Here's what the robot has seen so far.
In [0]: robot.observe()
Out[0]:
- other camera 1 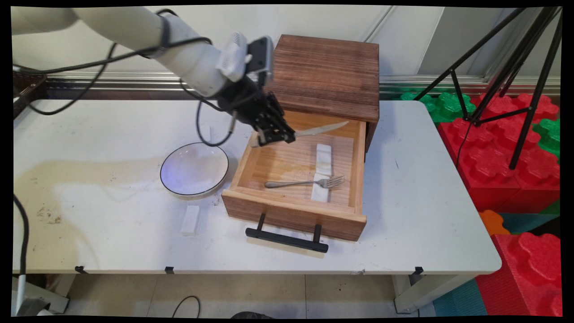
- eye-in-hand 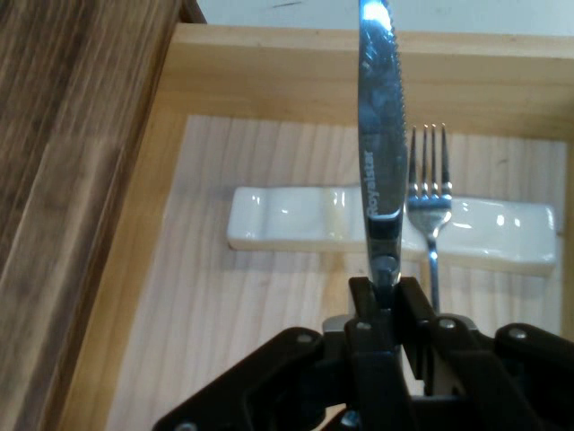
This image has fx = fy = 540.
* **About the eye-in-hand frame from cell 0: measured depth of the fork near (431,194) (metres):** 0.365
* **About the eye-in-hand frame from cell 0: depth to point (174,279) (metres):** 0.394
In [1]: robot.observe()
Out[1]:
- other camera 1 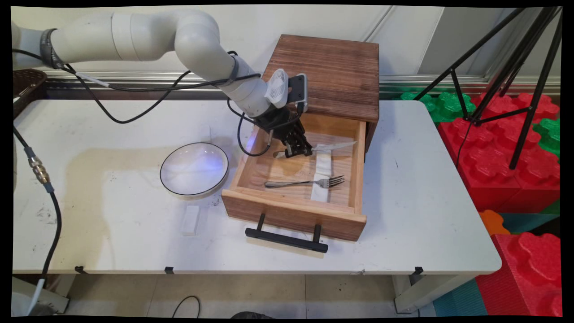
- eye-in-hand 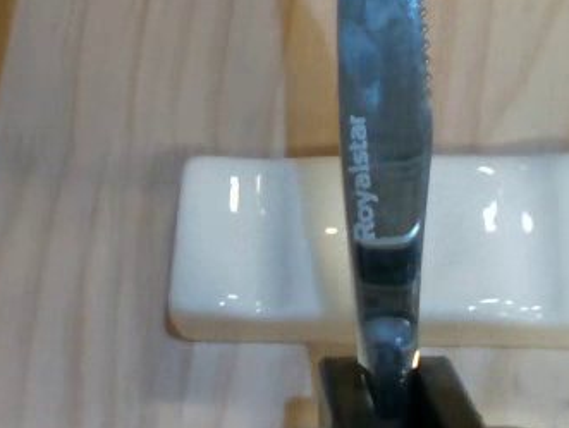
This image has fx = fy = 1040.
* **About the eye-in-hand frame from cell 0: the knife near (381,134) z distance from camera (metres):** 0.141
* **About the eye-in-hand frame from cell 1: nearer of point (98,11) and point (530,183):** point (530,183)
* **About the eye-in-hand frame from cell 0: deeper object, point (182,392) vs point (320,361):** point (182,392)
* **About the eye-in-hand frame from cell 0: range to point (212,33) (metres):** 0.365
